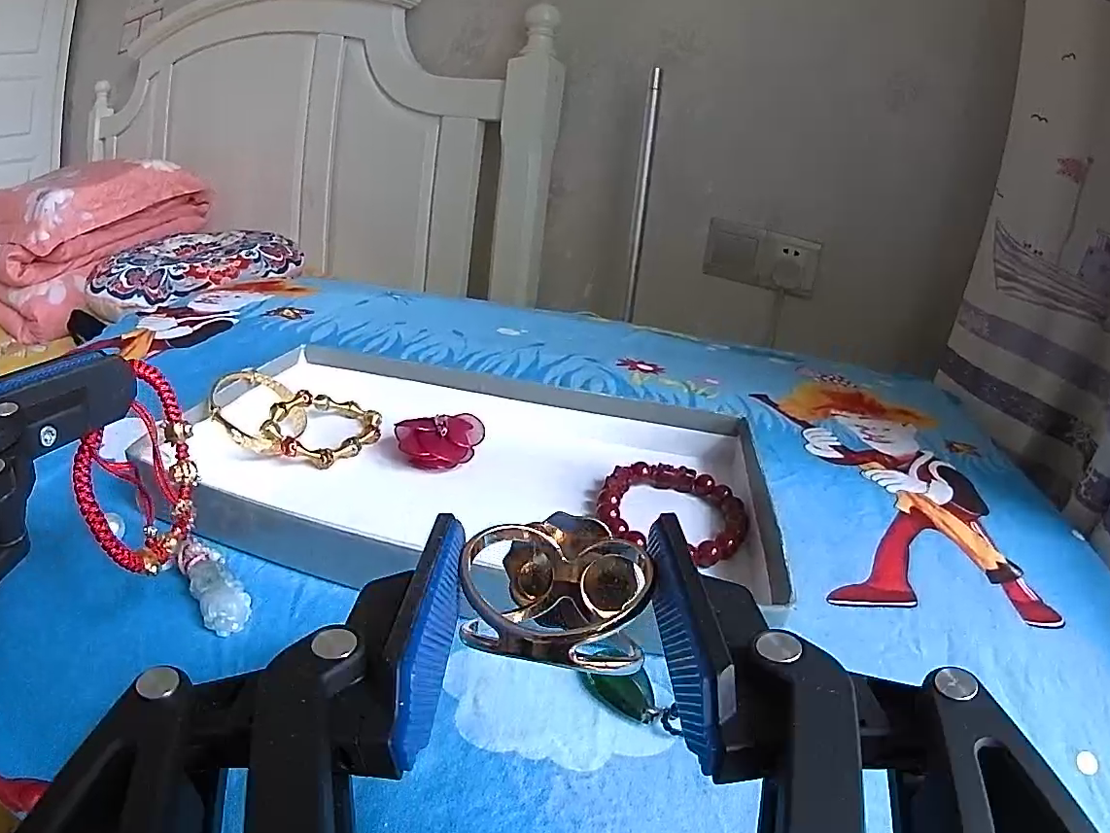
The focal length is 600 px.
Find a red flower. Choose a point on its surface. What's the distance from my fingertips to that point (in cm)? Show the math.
Where the fingertips would meet: pixel (560, 551), depth: about 12.9 cm
Red flower: pixel (434, 442), depth: about 30.2 cm
Forward = object depth - fingertip depth = 30.2 - 12.9 = 17.3 cm
Right of the fingertips: about -6.3 cm
Down from the fingertips: about -0.8 cm
Straight-line distance = sqrt(forward^2 + right^2 + down^2) = sqrt(17.3^2 + (-6.3)^2 + (-0.8)^2) = 18.4 cm
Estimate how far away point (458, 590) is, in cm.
11.1
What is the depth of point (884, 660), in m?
0.204
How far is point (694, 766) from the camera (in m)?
0.160
